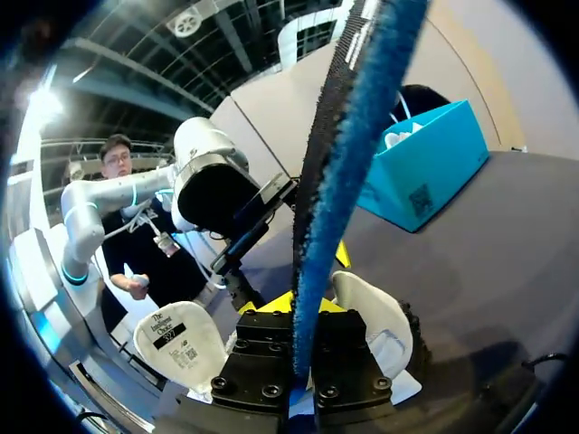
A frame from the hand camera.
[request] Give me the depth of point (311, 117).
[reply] 5.0ft.
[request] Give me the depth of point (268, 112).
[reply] 4.7ft.
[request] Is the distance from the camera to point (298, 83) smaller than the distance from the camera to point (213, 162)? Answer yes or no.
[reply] No.
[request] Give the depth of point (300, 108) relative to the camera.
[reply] 4.9ft.
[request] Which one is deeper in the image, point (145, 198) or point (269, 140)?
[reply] Point (269, 140).
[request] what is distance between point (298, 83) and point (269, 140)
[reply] 2.2ft.
